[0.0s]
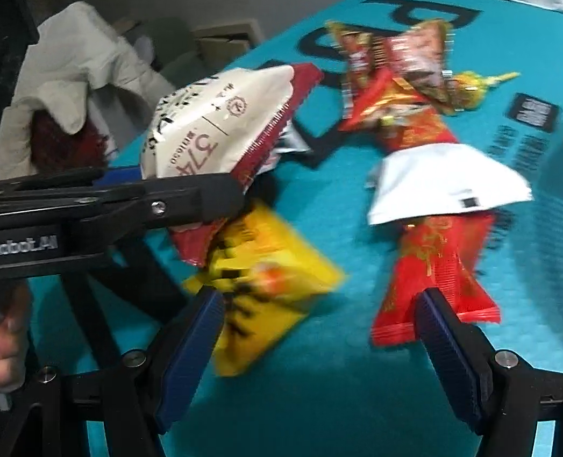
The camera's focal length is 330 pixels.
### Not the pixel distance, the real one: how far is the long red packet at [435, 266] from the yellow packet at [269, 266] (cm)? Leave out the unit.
6.9

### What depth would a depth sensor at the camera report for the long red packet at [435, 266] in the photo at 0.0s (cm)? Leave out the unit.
12.2

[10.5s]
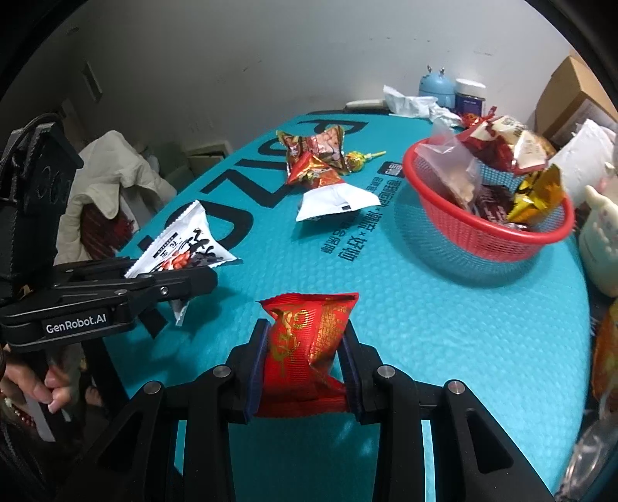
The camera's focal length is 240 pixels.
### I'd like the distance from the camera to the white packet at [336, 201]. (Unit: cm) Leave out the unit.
21.2

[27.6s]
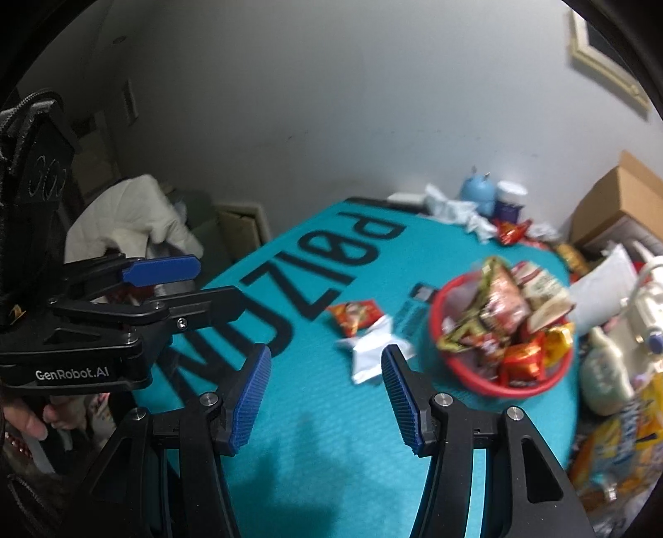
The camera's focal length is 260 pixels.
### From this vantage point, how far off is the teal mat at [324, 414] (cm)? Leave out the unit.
23.9

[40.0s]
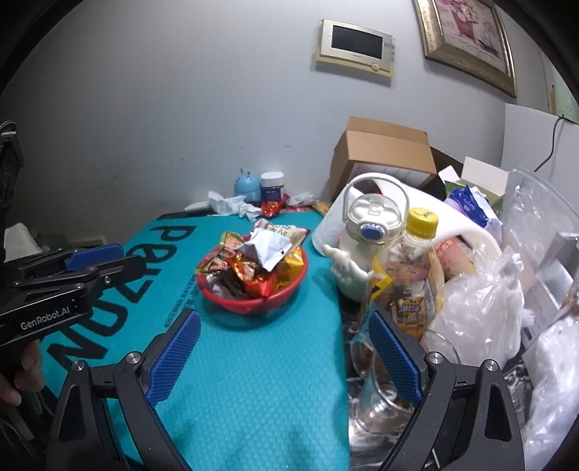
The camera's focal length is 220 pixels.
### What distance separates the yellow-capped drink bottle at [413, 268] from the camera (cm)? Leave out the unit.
16.8

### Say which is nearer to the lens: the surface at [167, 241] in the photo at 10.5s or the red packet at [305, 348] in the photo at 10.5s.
red packet at [305, 348] in the photo at 10.5s

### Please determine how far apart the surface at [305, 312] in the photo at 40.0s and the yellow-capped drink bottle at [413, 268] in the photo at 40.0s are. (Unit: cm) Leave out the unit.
19.3

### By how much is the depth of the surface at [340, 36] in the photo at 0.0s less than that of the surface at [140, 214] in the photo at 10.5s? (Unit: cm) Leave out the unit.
42.3

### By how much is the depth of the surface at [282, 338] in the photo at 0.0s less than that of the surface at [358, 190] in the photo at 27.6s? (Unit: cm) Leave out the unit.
54.5

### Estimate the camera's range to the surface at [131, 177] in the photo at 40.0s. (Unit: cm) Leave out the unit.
68.4

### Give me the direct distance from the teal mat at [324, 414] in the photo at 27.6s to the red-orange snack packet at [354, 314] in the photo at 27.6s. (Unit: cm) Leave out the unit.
12.6

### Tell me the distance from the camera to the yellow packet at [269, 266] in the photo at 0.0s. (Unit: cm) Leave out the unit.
14.0

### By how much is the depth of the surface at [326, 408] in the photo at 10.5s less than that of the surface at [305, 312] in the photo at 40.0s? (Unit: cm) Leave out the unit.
23.8

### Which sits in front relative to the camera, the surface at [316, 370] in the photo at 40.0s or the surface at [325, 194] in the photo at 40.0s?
surface at [316, 370] in the photo at 40.0s

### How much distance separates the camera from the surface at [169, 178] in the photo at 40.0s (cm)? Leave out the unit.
68.8

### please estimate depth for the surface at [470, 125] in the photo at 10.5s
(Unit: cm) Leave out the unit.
30.3

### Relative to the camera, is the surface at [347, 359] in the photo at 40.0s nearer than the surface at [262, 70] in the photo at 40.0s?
yes

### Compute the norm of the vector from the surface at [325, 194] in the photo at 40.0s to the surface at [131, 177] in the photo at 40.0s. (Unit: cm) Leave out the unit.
73.1

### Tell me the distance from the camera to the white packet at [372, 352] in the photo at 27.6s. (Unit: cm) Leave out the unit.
26.5

